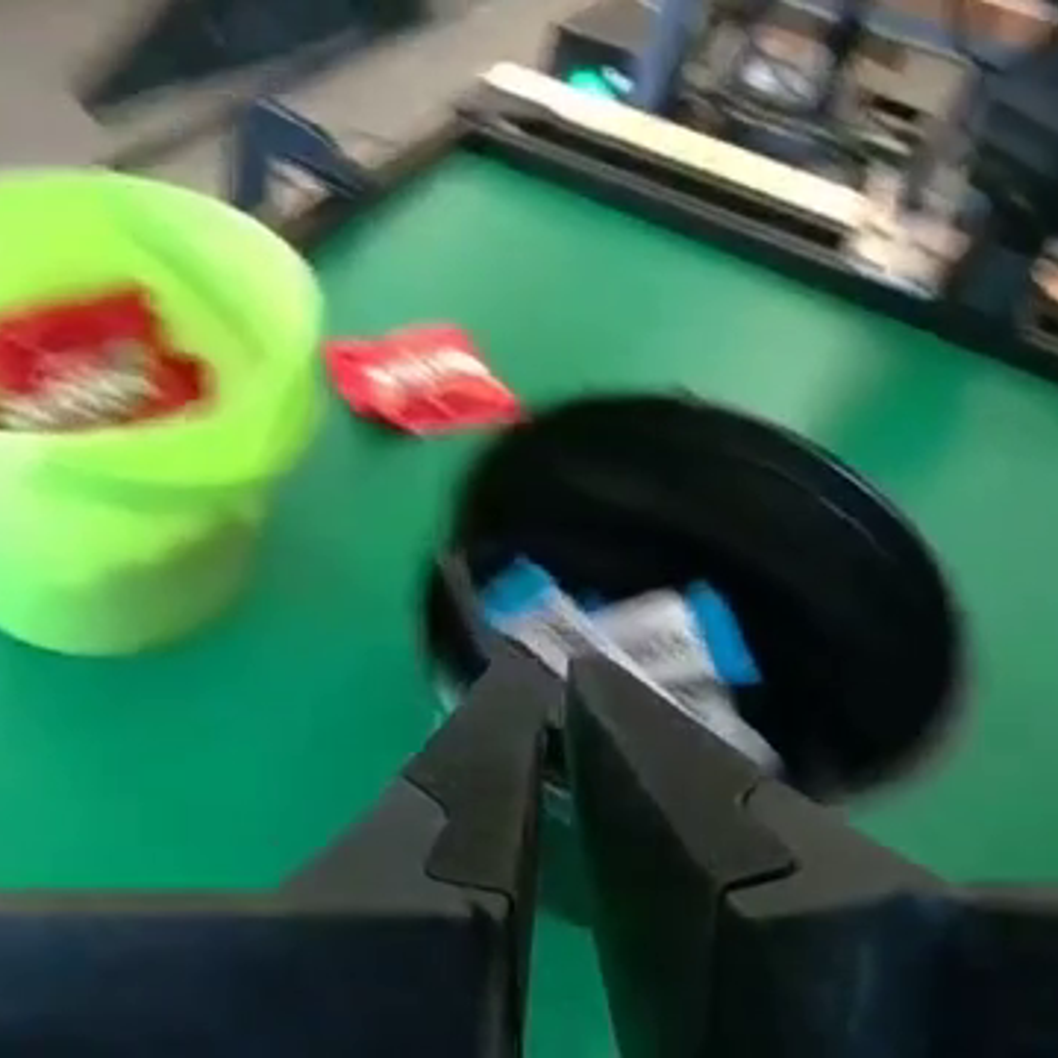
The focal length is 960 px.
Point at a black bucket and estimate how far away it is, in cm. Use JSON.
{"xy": [653, 495], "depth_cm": 33.0}
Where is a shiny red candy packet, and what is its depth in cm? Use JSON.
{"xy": [412, 377], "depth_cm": 47.1}
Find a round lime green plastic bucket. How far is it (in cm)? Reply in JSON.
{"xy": [92, 527], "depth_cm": 27.1}
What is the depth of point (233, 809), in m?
0.308
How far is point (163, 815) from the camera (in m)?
0.302
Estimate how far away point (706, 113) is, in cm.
222.1
